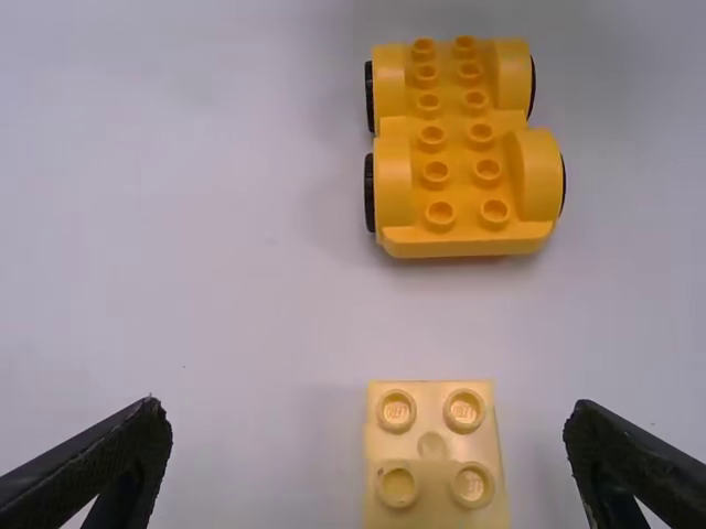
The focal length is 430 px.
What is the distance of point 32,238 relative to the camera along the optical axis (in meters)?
0.16

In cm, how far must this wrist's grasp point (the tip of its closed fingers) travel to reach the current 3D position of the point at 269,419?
4.2

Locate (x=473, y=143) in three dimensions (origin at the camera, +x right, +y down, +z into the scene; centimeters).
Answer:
(3.6, -4.1, 14.1)

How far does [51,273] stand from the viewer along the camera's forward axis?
6.11 inches

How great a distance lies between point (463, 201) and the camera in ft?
0.43

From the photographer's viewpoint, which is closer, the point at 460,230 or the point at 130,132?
the point at 460,230

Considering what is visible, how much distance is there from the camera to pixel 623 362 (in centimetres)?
12.6

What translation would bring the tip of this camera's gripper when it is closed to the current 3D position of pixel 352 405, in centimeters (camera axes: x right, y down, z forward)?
(-0.3, 0.5, 3.1)

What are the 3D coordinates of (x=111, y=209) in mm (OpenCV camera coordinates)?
(-98, -23, 167)

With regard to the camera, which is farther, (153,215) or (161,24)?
(161,24)

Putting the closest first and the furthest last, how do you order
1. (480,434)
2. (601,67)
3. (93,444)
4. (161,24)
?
(93,444)
(480,434)
(601,67)
(161,24)

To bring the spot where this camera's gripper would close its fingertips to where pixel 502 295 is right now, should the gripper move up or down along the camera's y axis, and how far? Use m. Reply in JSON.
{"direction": "up", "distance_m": 0.026}

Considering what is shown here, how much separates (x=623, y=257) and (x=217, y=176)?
0.15 m

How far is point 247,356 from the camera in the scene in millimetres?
135

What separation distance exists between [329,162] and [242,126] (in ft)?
0.15

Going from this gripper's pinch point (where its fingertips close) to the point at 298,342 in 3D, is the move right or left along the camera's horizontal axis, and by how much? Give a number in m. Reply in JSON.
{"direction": "left", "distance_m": 0.021}

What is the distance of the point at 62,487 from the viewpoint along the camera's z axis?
0.06 metres

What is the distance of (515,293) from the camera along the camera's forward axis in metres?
0.14

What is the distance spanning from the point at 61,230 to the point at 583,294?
190mm

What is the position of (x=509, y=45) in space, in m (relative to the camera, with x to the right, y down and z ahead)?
(0.052, -0.079, 0.151)

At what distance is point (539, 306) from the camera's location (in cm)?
13.6

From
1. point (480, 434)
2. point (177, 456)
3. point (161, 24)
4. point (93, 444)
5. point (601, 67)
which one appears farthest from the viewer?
point (161, 24)

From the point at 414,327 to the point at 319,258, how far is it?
4.1cm

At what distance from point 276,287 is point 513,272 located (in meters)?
0.08

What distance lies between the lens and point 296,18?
22.0 cm

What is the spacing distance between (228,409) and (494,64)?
14.5 cm

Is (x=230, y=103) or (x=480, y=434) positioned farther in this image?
(x=230, y=103)
